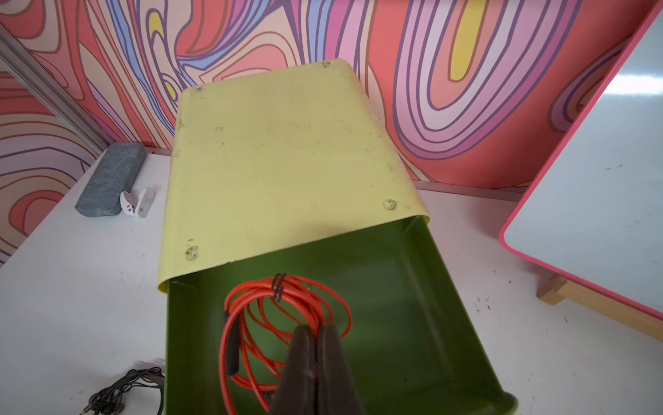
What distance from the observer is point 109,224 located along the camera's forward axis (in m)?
0.444

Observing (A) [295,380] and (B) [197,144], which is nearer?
(A) [295,380]

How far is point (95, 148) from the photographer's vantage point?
0.568 meters

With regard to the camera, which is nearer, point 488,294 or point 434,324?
point 434,324

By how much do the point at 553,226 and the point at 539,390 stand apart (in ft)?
0.613

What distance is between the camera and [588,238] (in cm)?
27.6

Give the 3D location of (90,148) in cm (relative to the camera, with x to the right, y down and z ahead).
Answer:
(-55.6, -13.2, 56.2)

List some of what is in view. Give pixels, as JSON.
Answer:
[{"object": "held red earphones", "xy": [282, 305]}]

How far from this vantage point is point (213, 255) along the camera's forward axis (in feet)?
0.494

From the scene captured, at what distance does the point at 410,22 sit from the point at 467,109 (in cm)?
14.7

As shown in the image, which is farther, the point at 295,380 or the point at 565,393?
the point at 565,393

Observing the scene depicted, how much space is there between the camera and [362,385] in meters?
0.172

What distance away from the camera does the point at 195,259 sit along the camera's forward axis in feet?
0.491

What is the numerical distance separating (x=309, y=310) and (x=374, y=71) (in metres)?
0.337

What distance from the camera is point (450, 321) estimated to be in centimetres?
16.7

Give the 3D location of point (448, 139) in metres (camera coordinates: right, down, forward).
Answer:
(0.216, -0.106, 0.392)

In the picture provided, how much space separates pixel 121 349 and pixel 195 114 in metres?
0.339

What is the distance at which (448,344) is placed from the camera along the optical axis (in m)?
0.172
